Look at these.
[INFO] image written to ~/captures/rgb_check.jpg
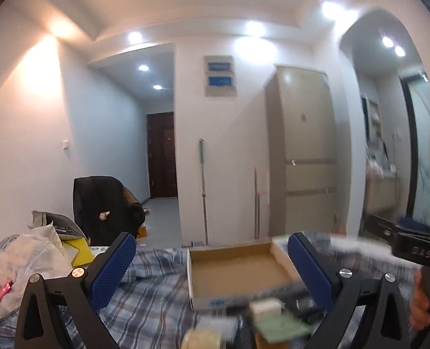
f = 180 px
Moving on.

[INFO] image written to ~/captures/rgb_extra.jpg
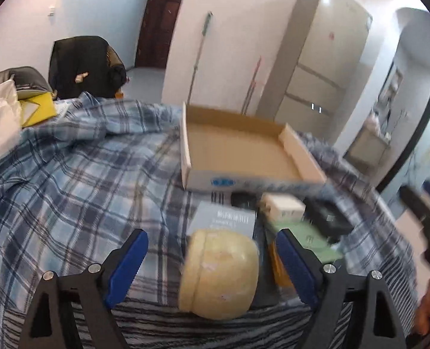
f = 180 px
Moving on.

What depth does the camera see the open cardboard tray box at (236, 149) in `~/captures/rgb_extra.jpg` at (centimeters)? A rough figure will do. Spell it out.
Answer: Thirty-four centimetres.
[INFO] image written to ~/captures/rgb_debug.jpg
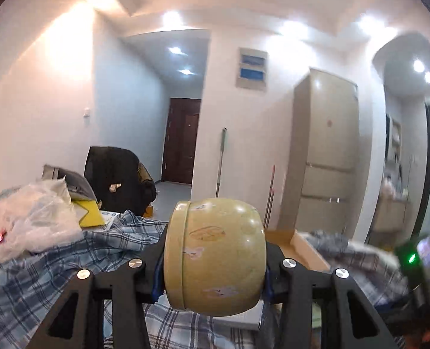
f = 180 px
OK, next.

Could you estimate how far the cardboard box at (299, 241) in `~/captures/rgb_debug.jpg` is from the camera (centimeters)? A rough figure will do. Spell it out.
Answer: Forty-two centimetres.
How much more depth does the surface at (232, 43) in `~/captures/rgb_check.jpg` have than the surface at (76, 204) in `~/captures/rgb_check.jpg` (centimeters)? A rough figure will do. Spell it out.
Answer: Fifty centimetres.
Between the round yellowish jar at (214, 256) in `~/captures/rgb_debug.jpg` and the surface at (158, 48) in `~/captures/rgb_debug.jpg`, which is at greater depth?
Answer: The surface at (158, 48) in `~/captures/rgb_debug.jpg`.
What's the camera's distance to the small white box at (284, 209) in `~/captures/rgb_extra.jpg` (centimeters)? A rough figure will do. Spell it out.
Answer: Twenty-one centimetres.
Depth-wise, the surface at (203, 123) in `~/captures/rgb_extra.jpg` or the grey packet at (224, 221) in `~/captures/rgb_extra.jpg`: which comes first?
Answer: The grey packet at (224, 221) in `~/captures/rgb_extra.jpg`.
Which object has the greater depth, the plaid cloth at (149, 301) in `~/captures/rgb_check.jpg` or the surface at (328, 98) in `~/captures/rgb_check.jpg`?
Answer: The surface at (328, 98) in `~/captures/rgb_check.jpg`.
